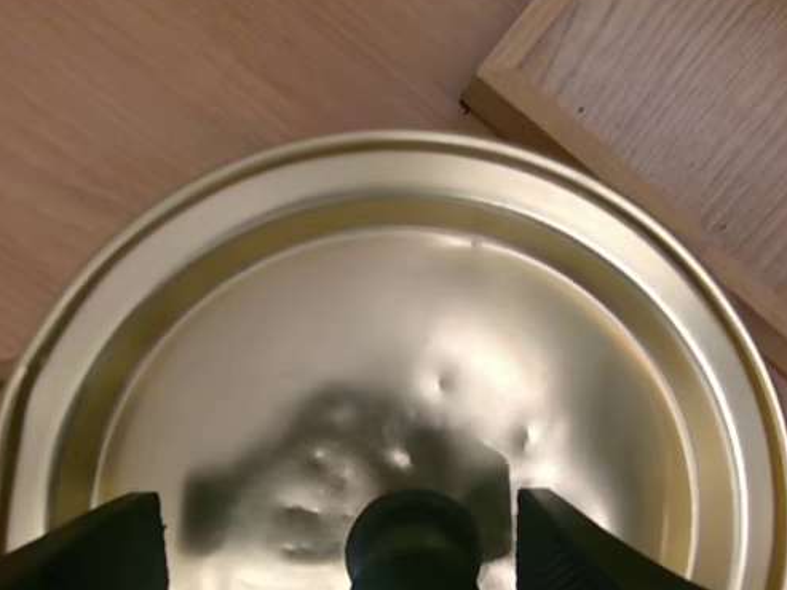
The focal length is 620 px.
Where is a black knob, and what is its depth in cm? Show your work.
Position in the image: (414, 578)
Opposite edges: (352, 582), (478, 579)
Apparent size = sqrt((478 - 352)**2 + (582 - 579)**2) = 126 px
True size ~ 2.1 cm
Depth = focal length * true size / apparent size = 620 * 2.1 / 126 = 10.3 cm
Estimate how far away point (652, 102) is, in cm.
18.8
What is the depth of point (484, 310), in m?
0.129
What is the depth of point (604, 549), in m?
0.086
